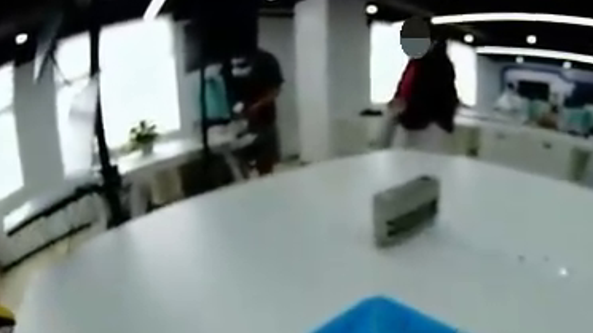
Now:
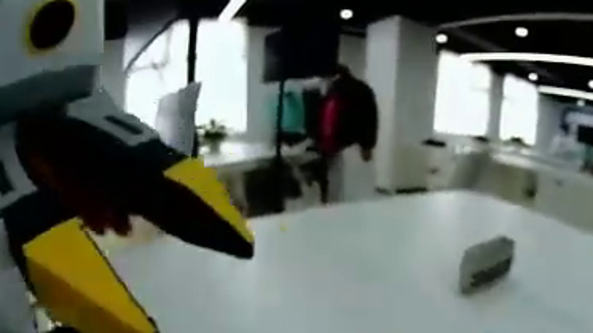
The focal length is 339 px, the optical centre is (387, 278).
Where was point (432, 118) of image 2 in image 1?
[368, 89]
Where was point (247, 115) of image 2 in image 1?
[179, 112]
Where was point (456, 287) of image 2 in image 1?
[372, 239]
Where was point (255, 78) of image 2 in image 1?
[181, 72]
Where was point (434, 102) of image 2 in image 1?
[368, 73]
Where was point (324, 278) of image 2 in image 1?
[222, 252]
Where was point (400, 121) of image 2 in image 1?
[335, 95]
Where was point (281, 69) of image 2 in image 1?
[200, 57]
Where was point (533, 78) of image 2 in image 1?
[468, 40]
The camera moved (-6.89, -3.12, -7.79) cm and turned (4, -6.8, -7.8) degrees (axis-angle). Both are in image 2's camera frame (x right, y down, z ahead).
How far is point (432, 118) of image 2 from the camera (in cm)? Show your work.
In image 1: (368, 89)
Lens distortion: too large to triangulate
Estimated depth ≈ 402.5 cm
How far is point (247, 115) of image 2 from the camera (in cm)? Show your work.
In image 1: (179, 112)
Lens distortion: too large to triangulate
Estimated depth ≈ 386.8 cm
